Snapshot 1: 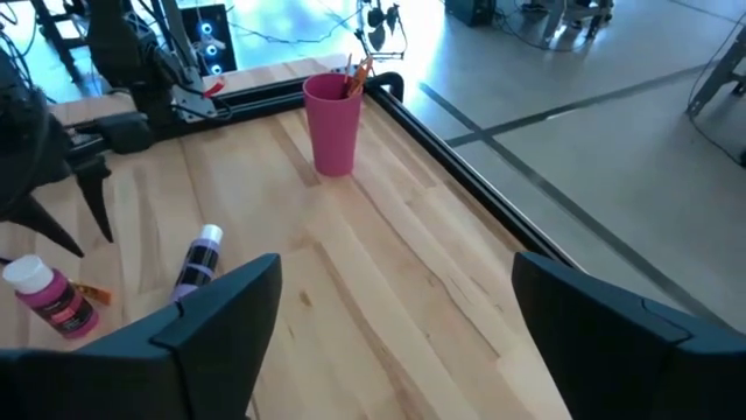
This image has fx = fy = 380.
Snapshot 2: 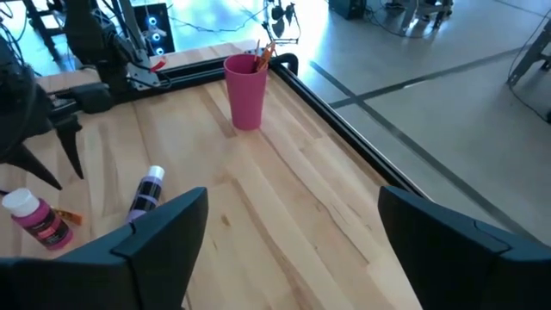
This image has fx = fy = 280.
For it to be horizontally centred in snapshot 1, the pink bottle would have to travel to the right.
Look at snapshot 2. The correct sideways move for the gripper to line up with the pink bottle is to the left.
